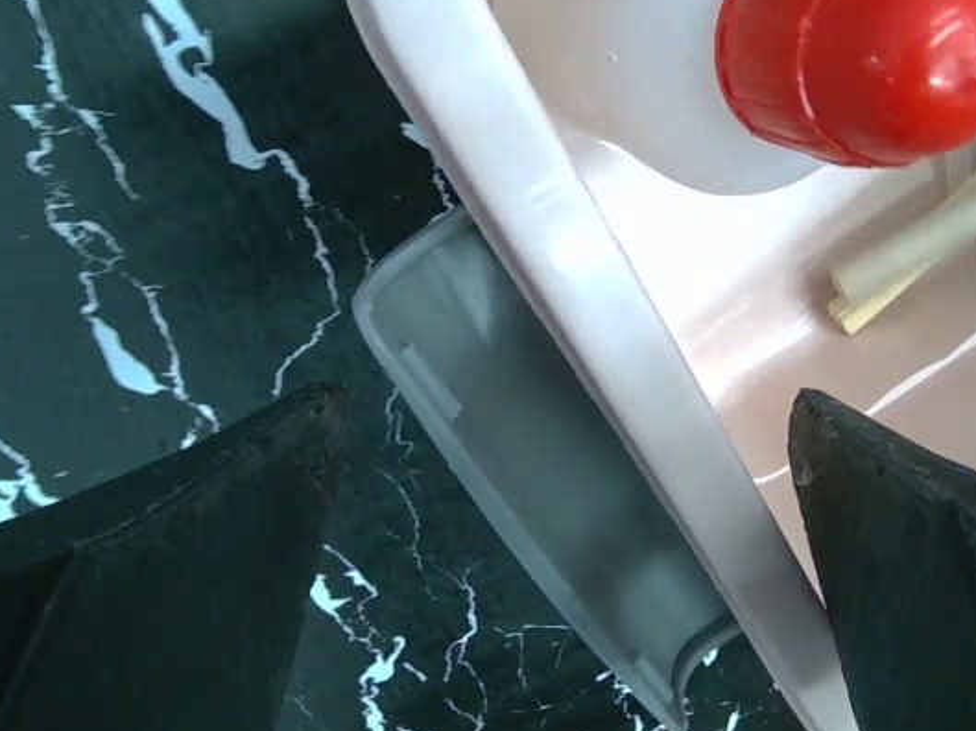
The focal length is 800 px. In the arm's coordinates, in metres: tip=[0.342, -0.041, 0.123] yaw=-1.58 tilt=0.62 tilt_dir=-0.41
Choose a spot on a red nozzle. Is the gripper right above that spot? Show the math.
Red nozzle: at (869, 30)
Where the gripper would land: (477, 265)
Gap right in the picture ≈ 0.031 m
Gap up in the picture ≈ 0.065 m
Picture right, in the arm's axes = (cos(yaw), sin(yaw)) = (cos(-1.58), sin(-1.58)) = (-0.009, -1.000)
Picture up, in the arm's axes = (-sin(yaw), cos(yaw)) = (1.000, -0.009)
Move = gap right * picture right + gap up * picture up = 0.031 * (-0.009, -1.000) + 0.065 * (1.000, -0.009) = (0.065, -0.032) m
Goal = tip + move = (0.342, -0.041) + (0.065, -0.032) = (0.407, -0.073) m
Length of the move = sqrt(0.065^2 + (-0.032)^2) = 0.072 m
Lined up (within 0.02 m)? 0.072 >= 0.02, so no
